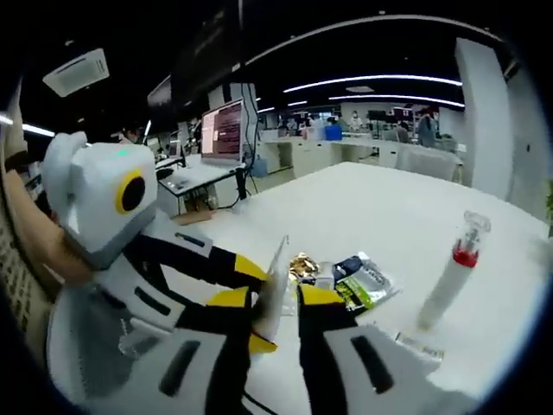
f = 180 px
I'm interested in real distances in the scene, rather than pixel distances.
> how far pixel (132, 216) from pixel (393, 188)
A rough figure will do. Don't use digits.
eighty centimetres
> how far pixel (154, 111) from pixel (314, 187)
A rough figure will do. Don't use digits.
one hundred fifty-five centimetres
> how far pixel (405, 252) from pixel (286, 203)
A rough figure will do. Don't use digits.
forty centimetres
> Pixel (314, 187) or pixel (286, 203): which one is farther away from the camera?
pixel (314, 187)
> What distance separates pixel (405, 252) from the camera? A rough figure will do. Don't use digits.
thirty centimetres
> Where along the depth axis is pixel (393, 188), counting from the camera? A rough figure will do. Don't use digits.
sixty-four centimetres
